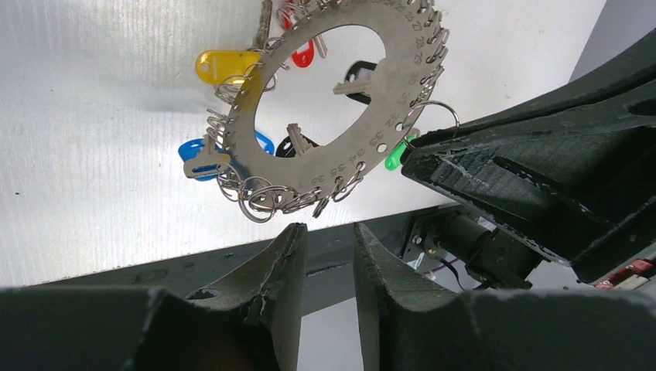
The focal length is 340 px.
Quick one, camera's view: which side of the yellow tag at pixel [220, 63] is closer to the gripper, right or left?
right
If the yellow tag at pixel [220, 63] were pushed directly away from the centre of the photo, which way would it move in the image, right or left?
left
